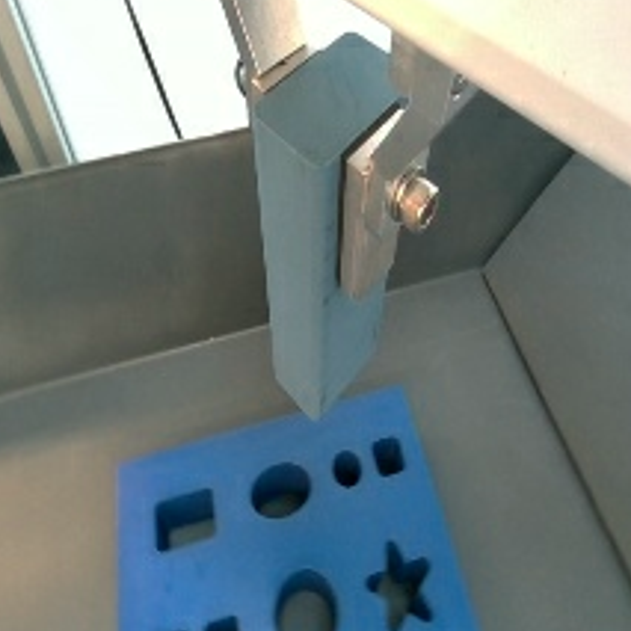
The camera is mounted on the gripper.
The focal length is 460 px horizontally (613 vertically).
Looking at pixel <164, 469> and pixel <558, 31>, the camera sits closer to pixel <558, 31>.
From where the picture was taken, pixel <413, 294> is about 48.4 centimeters away.
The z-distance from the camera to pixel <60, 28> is 35.9 centimeters.
